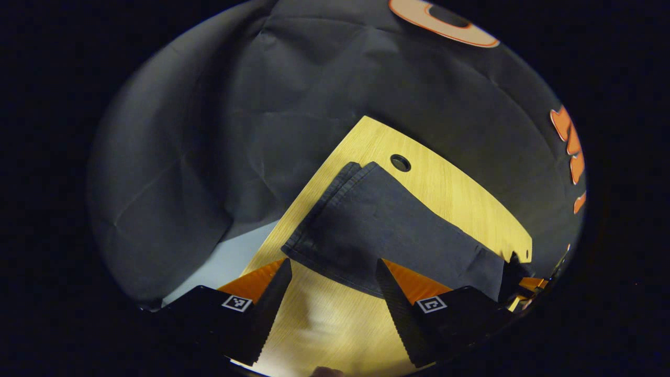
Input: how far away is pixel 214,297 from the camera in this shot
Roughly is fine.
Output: 6 centimeters
